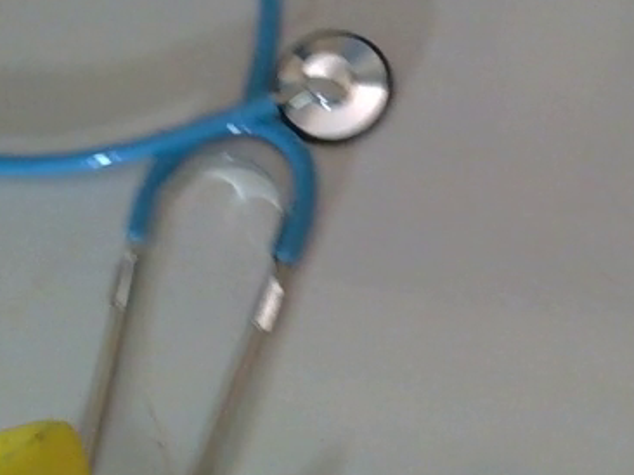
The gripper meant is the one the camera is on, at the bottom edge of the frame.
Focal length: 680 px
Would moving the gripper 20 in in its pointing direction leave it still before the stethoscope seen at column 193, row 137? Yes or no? no
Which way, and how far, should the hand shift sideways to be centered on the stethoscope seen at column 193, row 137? left: 8.5 cm
